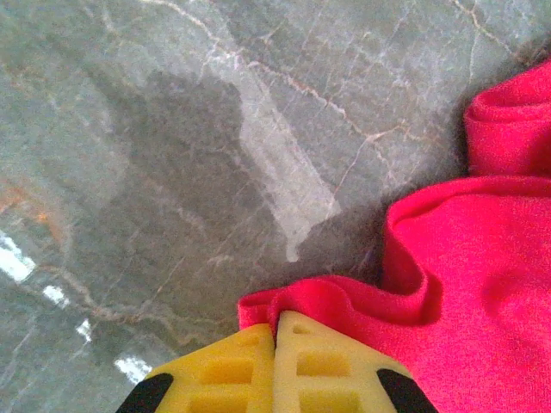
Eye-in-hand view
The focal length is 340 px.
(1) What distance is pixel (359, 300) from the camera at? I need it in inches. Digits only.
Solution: 3.6
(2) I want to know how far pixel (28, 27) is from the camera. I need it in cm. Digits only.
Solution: 6.8
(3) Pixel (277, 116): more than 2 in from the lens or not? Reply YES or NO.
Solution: YES
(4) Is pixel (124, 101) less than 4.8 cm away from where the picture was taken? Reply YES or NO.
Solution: NO
